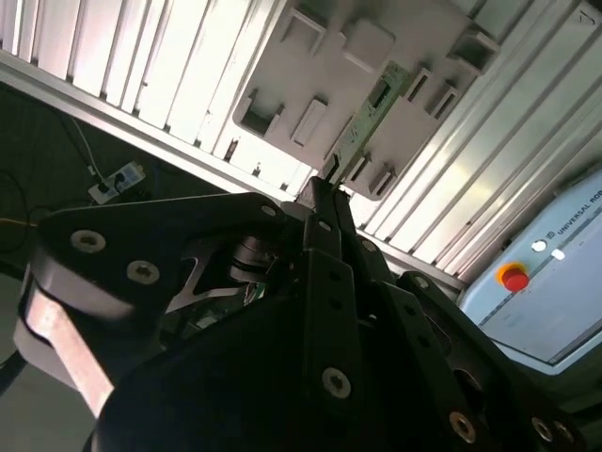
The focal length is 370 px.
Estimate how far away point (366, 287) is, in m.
0.11
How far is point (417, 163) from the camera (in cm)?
45.6
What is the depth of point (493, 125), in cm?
42.7
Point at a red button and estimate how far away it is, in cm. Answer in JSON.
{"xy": [514, 280], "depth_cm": 46.0}
